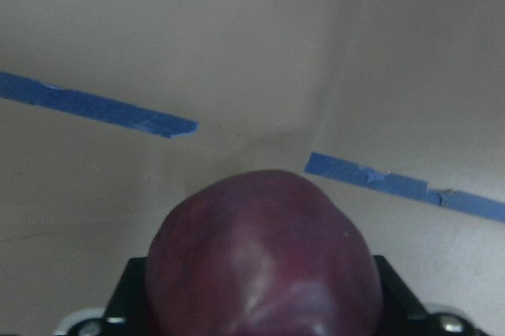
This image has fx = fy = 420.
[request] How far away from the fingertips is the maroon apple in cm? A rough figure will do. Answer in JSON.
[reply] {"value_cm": 4}
